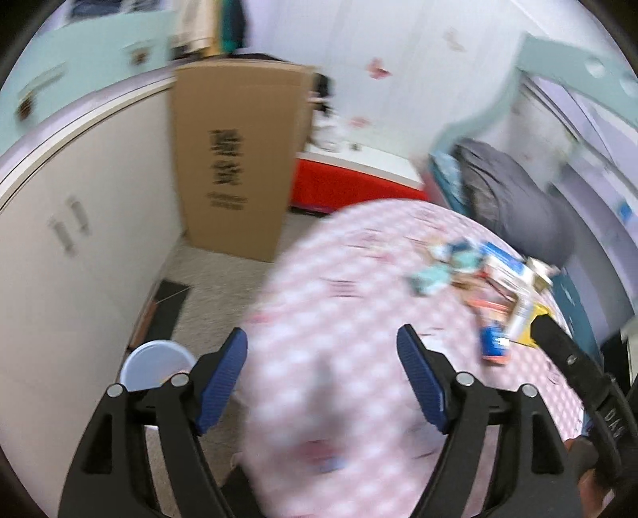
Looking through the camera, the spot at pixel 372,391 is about 7.0 in away.
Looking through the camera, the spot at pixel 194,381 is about 2.7 in away.
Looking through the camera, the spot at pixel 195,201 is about 34.8 in away.
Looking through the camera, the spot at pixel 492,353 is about 8.2 in away.
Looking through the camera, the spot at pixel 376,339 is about 8.2 in away.
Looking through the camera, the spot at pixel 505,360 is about 8.3 in away.
